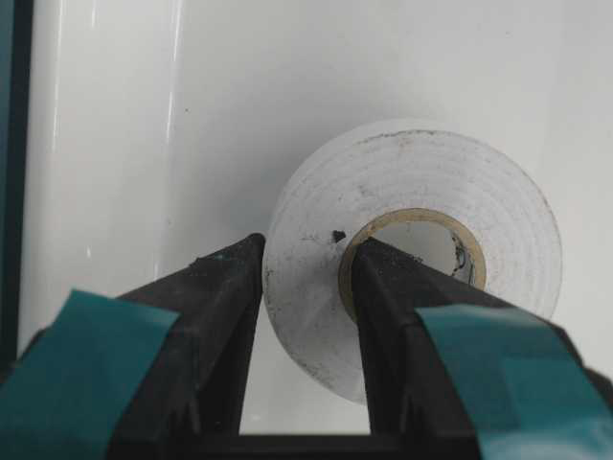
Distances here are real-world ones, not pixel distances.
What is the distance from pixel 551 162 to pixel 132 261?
0.132 metres

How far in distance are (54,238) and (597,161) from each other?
0.160 meters

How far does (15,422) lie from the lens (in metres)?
0.083

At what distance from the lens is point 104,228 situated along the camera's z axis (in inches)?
7.13

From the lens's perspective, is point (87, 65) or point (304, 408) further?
point (304, 408)

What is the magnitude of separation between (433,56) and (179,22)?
0.078m

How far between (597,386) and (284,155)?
0.405ft

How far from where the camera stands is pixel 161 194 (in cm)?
19.5

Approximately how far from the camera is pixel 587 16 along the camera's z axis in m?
0.176

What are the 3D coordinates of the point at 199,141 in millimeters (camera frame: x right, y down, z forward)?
(-32, -27, 194)

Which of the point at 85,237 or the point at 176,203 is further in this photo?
the point at 176,203

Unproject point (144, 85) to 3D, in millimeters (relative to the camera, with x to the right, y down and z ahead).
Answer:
(-47, -42, 184)

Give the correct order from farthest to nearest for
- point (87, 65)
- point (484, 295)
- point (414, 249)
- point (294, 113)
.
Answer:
point (294, 113) > point (87, 65) > point (414, 249) > point (484, 295)

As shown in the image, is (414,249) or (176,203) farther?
(176,203)

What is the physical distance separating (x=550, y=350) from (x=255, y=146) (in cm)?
12.3

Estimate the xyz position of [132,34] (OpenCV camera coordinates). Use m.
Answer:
(-0.049, -0.056, 0.178)

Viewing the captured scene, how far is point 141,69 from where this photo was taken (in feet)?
0.600

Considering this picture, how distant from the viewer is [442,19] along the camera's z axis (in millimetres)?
181

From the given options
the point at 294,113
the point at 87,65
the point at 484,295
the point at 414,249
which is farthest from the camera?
the point at 294,113

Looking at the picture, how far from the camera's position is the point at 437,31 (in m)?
0.182

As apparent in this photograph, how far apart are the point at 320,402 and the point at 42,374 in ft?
0.432

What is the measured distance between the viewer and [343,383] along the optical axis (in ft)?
0.473

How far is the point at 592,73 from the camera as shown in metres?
0.178
